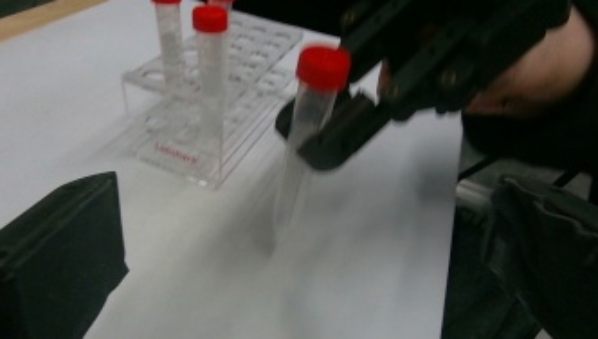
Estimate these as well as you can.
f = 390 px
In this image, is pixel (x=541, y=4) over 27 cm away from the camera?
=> No
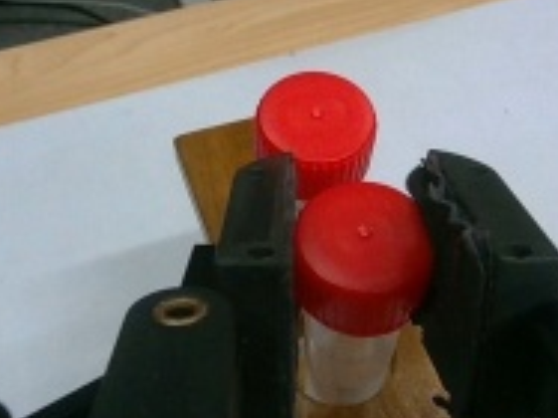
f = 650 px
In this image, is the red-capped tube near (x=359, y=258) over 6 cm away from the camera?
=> Yes
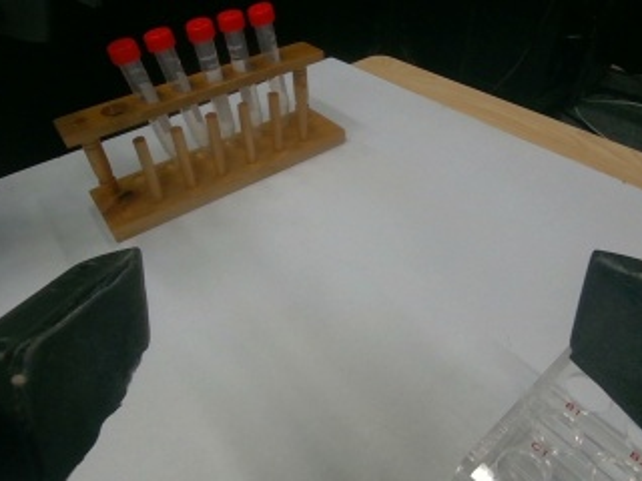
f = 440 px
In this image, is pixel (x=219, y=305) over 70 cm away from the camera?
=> No
